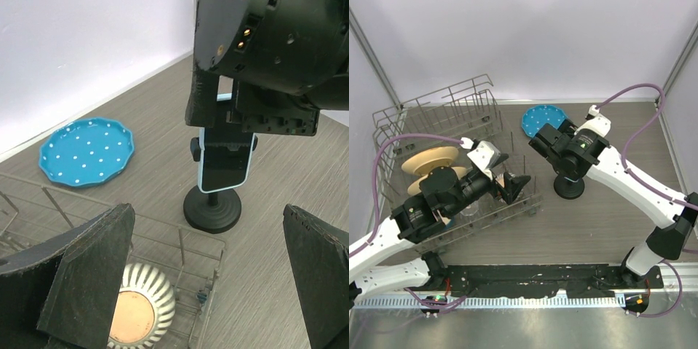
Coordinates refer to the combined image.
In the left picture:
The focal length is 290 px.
How far to the side of the end effector does the phone at <225, 160> lie, in centimetres? Roughly is fine.
Right: 2 cm.
From the tips of the fingers, how far is it to the stand at <212, 211>, in centimetres? Roughly is fine.
Roughly 39 cm.
what is distance of the phone at <225, 160> to the camera
Use centimetres. Roughly is fine.
Roughly 39 cm.
